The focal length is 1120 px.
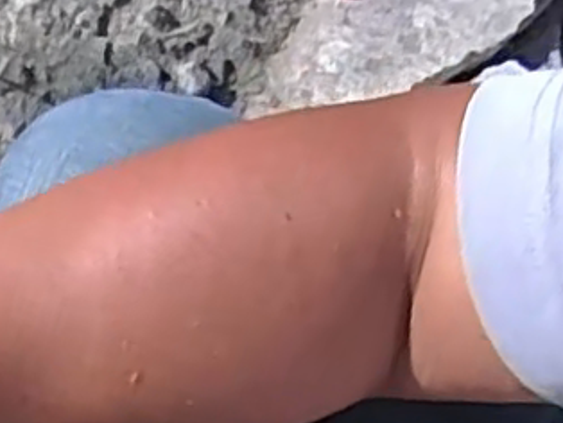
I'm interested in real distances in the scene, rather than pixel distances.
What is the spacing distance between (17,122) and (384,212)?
567 millimetres

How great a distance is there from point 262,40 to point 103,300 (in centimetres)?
68.1

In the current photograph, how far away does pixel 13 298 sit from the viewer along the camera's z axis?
1.076 ft

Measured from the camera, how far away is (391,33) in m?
0.99

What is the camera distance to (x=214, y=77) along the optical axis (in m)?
0.95

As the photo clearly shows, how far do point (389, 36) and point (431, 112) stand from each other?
0.63m

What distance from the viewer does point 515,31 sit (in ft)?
3.27

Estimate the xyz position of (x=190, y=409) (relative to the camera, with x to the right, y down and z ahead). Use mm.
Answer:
(-28, 62, 348)

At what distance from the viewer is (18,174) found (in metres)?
0.45

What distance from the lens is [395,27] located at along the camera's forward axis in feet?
3.26

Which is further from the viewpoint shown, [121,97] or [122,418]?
[121,97]

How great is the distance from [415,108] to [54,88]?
22.08 inches

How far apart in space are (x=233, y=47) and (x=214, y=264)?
655mm

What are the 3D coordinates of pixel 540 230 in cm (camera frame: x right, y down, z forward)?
(7.4, 0.5, 33.3)

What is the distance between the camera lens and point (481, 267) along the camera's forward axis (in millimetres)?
339

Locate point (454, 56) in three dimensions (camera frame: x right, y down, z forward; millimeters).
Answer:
(146, -132, 979)

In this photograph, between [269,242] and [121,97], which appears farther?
[121,97]

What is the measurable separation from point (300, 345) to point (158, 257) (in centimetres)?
5.4

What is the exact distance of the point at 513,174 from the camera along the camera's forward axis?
13.52 inches

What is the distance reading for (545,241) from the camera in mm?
331
